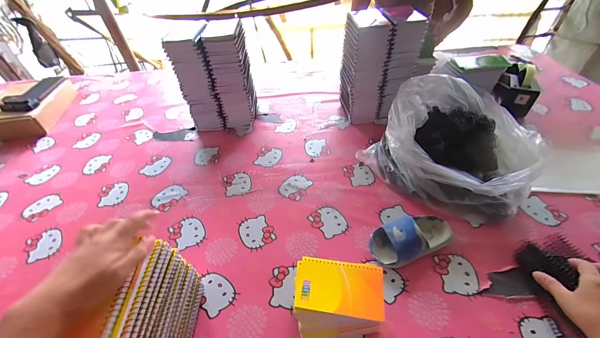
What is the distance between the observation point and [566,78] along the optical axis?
3.360 feet

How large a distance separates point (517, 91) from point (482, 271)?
60.6cm

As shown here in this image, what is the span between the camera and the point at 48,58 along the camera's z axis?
5.013 ft

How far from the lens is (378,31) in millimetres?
687

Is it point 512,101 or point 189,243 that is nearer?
point 189,243

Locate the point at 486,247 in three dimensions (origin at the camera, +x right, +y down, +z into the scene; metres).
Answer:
(0.382, 0.161, 0.543)

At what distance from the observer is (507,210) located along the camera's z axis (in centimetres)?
57.2

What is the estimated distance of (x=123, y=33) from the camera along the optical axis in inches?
53.24

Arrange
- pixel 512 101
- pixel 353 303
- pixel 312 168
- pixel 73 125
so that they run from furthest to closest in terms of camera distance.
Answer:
pixel 73 125, pixel 512 101, pixel 312 168, pixel 353 303

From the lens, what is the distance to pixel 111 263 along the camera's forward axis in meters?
0.302

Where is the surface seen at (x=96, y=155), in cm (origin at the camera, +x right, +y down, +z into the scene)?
(-61.8, -4.0, 80.4)

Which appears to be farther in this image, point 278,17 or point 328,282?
point 278,17

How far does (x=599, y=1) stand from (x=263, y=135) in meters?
2.316

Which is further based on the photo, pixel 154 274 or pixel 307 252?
pixel 307 252

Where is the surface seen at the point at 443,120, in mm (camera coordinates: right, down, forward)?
(340, -115, 629)

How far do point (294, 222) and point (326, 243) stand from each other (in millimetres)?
88

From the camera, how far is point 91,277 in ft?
0.932

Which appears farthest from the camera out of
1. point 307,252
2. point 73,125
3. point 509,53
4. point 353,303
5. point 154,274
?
point 509,53

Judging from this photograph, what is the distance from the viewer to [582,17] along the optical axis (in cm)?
173.8

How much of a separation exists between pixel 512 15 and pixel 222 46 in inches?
82.53

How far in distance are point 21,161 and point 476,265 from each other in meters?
1.233

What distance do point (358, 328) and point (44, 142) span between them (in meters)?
1.074

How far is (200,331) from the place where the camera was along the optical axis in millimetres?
458
